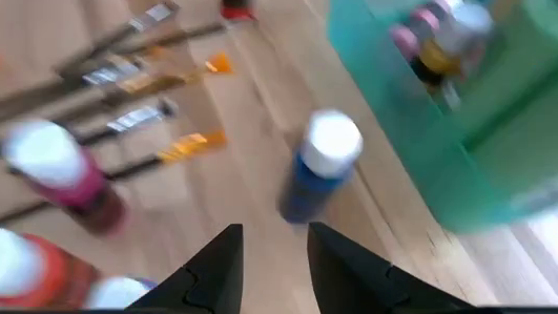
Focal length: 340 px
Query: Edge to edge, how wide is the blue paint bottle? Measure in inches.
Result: approx. 1.2 in
